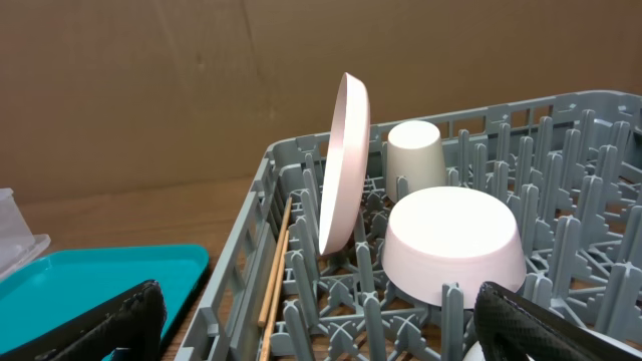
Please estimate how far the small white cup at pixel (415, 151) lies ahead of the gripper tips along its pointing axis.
Approximately 0.259 m.
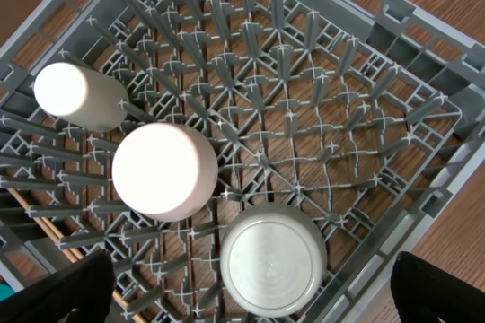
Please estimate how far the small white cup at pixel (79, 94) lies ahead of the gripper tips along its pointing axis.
Approximately 0.231 m.
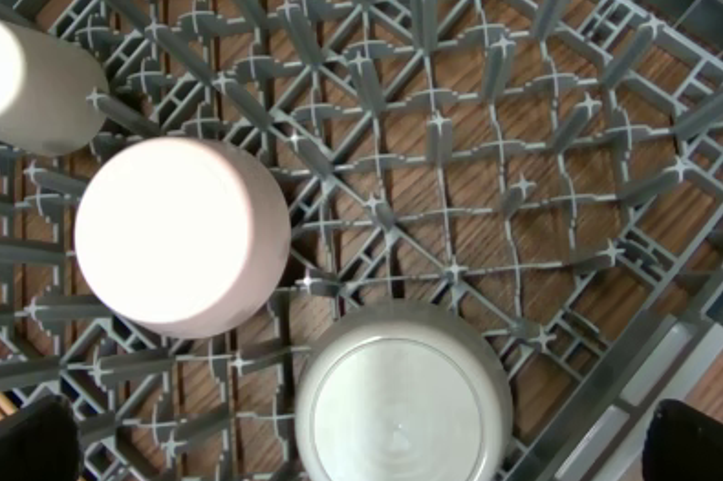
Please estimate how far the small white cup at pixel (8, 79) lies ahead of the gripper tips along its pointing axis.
Approximately 0.231 m.
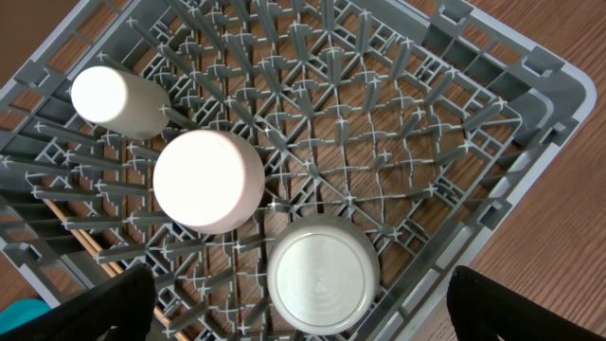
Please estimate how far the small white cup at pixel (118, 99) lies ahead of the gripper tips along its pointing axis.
Approximately 0.231 m.
